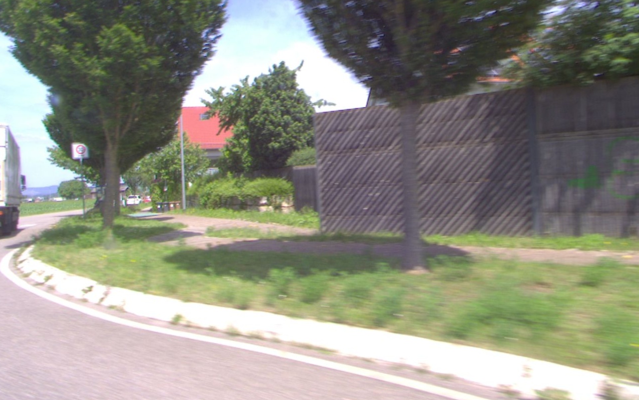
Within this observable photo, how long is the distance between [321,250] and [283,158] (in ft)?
43.8

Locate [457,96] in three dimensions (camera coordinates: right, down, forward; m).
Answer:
(1.73, -1.24, 5.97)

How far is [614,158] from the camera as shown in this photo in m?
8.71

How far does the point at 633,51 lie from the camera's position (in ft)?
26.6

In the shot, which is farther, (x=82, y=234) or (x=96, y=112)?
(x=82, y=234)

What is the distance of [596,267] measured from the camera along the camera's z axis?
20.6 ft

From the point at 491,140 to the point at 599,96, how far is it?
6.95 feet

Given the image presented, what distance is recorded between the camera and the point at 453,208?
10.3 meters

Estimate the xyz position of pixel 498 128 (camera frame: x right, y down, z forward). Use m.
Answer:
(3.66, -1.40, 9.73)

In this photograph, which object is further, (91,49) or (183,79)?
(183,79)

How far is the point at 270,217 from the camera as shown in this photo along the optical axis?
18.7 meters

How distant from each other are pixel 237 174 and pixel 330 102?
23.0ft

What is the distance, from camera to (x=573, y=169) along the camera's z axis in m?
9.08

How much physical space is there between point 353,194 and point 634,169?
577cm

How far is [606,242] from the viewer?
827 cm

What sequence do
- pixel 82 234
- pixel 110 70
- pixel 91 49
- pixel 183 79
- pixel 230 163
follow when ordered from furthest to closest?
pixel 230 163 > pixel 82 234 > pixel 183 79 > pixel 91 49 > pixel 110 70

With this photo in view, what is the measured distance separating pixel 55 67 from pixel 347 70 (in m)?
7.35

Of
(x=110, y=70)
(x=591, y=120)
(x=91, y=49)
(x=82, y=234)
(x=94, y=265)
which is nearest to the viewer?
(x=94, y=265)

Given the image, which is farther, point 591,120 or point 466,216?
point 466,216

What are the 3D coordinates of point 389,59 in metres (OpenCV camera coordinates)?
(0.91, -1.74, 6.23)

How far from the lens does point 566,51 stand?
875cm

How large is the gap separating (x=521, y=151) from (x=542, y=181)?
696mm

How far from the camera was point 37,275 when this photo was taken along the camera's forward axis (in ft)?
26.8
